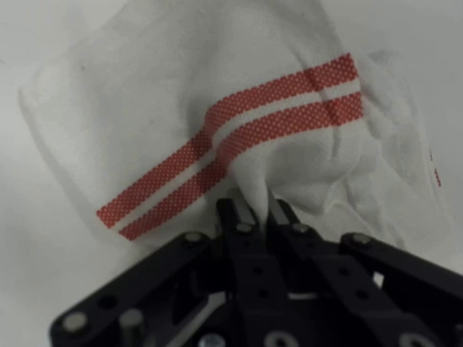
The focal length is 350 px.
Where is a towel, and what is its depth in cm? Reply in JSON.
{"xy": [214, 97], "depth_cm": 16.5}
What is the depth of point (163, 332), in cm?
9.7
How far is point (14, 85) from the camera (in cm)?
17.5
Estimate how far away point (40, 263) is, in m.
0.198
